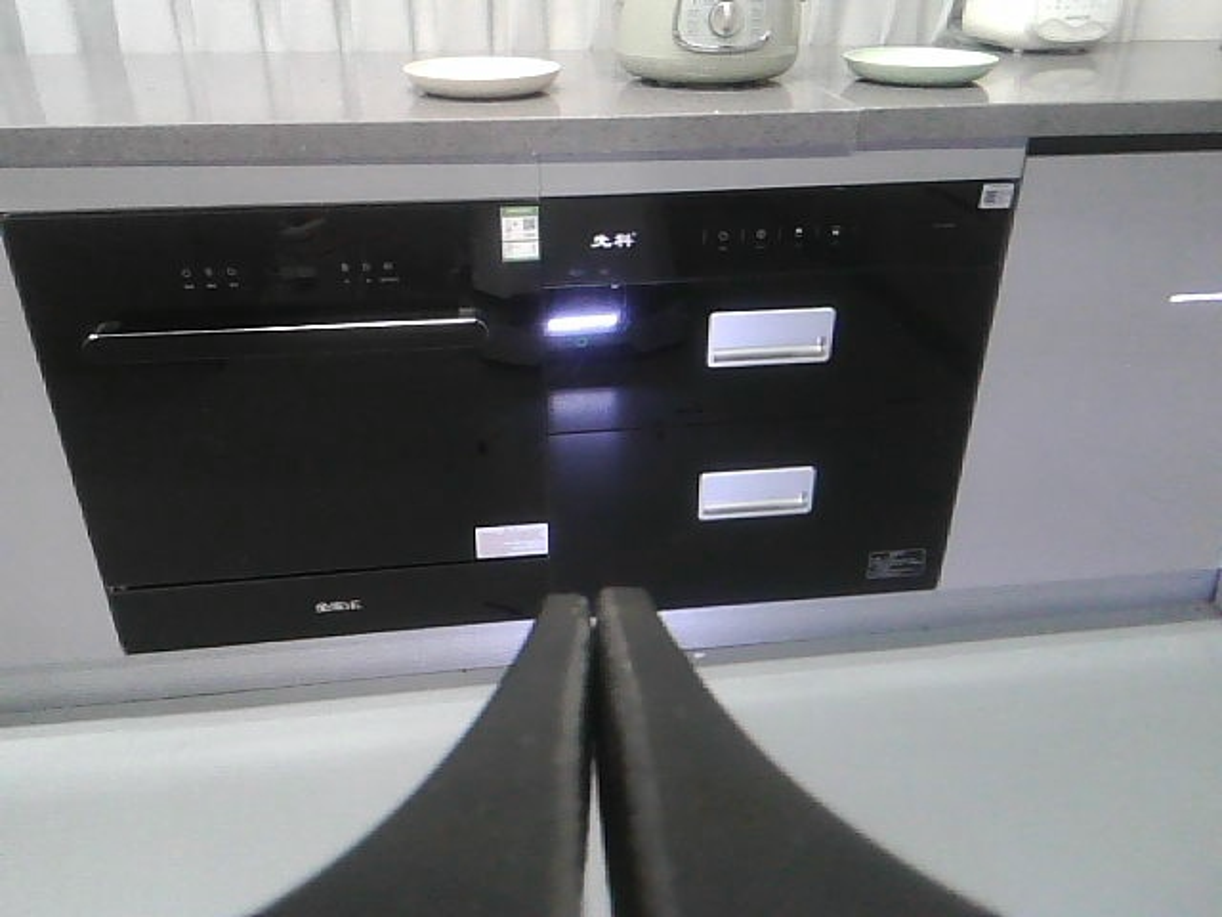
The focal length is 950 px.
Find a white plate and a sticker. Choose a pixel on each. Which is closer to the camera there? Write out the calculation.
White plate: pixel (503, 81), depth: about 110.5 cm
Sticker: pixel (499, 543), depth: about 129.5 cm
Comparison: 110.5 < 129.5
Answer: white plate
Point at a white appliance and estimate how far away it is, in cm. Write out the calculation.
Pixel: (680, 42)
Edge pixels: (617, 42), (797, 42)
Size in pixels = 797 - 617 = 180 px
True size: about 22.6 cm
Distance = focal length * true size / size in pixels = 950 * 22.6 / 180 = 119.3 cm
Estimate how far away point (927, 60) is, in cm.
126.8
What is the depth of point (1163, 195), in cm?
122.7
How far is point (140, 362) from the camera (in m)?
1.099
